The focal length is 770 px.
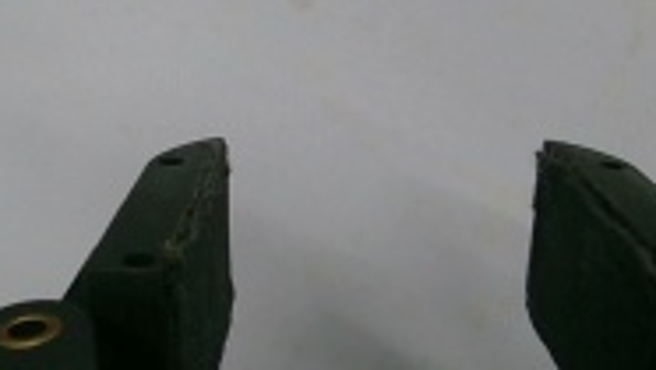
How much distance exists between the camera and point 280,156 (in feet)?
0.51

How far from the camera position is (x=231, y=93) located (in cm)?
16.2

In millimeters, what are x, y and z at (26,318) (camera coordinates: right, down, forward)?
(-28, 12, 70)

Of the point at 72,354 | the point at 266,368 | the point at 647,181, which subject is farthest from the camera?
the point at 266,368

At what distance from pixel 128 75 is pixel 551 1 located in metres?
0.10

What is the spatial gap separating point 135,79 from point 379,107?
0.170 ft

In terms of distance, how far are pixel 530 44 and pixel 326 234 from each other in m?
0.07

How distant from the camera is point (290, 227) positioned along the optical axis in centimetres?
14.5

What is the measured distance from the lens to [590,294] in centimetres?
8.5

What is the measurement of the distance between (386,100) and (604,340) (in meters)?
0.09

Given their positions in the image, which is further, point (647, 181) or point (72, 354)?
point (647, 181)

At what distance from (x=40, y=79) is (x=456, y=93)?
0.291ft

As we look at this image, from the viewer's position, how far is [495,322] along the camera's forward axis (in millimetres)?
138

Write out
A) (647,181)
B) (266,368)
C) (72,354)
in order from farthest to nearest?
1. (266,368)
2. (647,181)
3. (72,354)

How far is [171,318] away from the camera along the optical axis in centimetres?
7.3

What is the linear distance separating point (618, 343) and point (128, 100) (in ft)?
0.37

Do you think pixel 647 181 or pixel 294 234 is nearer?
pixel 647 181

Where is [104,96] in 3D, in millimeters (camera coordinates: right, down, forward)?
(-47, -18, 159)

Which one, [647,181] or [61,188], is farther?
[61,188]

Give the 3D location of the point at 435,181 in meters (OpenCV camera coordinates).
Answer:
(0.021, -0.001, 0.154)

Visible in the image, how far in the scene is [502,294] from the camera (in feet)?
0.46

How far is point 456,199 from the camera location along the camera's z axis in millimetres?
152

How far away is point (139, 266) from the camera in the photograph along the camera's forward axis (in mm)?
76
